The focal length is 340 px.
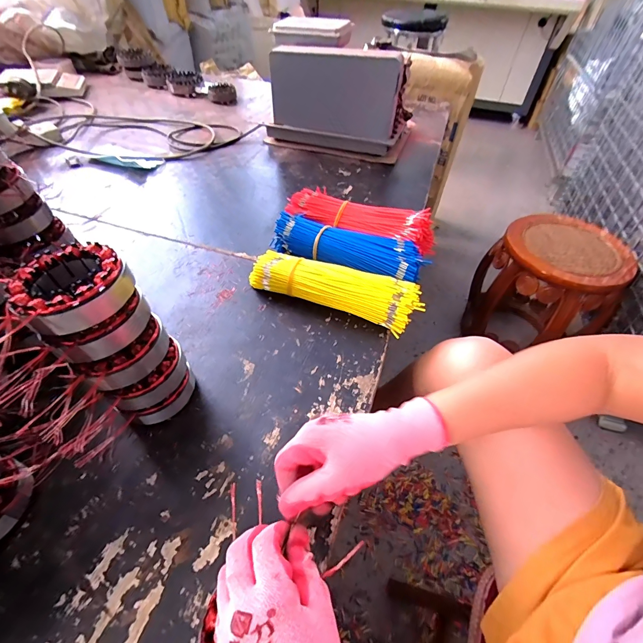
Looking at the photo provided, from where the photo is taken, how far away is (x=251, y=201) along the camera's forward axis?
711mm

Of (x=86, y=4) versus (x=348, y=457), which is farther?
(x=86, y=4)

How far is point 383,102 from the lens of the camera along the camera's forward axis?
739 millimetres

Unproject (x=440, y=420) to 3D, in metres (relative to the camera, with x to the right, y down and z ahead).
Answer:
(0.099, 0.082, 0.284)

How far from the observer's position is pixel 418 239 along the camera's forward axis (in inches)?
21.75

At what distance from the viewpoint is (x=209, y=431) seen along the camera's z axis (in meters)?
0.392

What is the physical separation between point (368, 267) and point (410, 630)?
745mm

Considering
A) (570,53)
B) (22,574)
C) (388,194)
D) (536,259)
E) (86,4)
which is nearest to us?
(22,574)

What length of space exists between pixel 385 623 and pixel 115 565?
2.131ft

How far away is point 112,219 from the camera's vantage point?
25.32 inches

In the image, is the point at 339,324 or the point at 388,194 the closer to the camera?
the point at 339,324

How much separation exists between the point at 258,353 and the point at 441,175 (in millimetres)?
1184

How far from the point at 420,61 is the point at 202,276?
1024mm

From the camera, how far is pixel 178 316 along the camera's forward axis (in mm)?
498

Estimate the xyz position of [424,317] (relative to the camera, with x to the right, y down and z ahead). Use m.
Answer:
(0.356, -0.013, 1.179)

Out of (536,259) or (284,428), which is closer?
(284,428)

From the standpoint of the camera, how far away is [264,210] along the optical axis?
69.1cm

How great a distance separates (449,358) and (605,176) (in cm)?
115.9

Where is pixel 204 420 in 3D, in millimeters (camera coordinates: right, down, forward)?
(-137, 116, 402)

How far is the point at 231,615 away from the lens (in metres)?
0.219

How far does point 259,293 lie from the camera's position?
0.530 metres

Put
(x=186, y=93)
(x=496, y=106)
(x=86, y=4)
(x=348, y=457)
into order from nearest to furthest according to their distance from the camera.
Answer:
(x=348, y=457) → (x=186, y=93) → (x=86, y=4) → (x=496, y=106)

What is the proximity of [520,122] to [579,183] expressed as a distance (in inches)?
48.92
